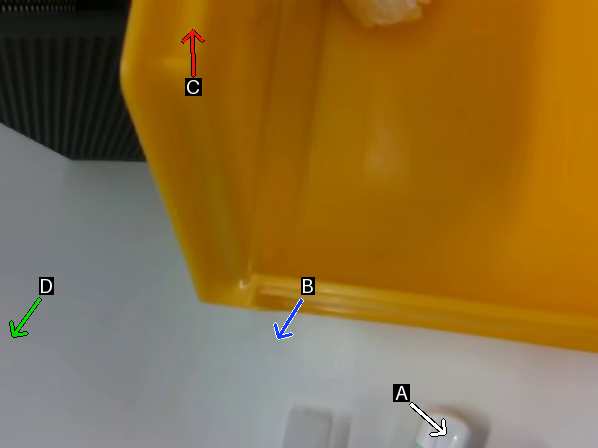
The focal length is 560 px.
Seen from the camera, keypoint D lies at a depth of 209 millimetres.
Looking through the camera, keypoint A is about 181 millimetres away.
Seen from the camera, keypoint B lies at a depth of 199 millimetres.
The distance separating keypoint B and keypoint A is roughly 62 millimetres.
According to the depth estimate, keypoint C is 96 millimetres from the camera.
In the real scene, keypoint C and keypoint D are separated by 161 millimetres, point to point.
